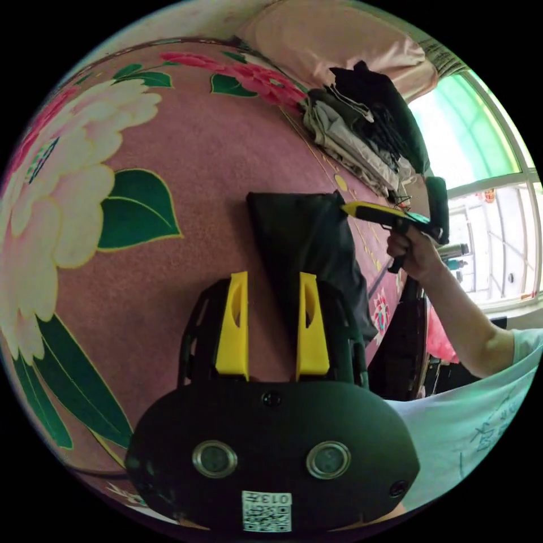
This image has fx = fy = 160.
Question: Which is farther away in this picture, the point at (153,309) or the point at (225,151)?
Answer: the point at (225,151)

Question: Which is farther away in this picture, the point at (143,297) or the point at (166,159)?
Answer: the point at (166,159)

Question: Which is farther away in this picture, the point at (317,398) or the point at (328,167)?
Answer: the point at (328,167)

